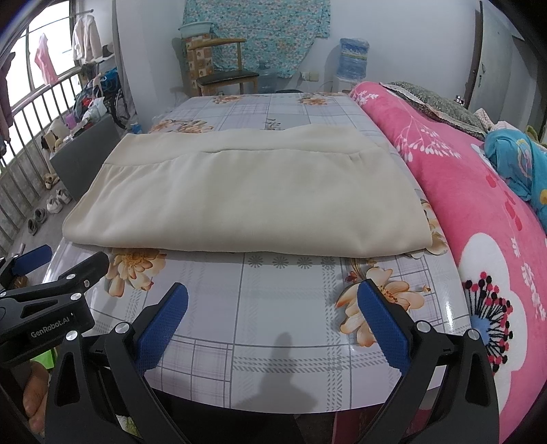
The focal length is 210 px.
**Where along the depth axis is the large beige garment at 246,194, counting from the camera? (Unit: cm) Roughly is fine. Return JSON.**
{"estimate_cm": 22}

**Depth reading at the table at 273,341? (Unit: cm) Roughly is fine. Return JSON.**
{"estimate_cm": 16}

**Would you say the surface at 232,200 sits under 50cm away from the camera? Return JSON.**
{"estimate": true}

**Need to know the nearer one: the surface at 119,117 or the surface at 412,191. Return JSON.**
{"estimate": "surface at 412,191"}

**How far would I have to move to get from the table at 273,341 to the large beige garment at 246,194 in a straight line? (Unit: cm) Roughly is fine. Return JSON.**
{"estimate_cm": 15}

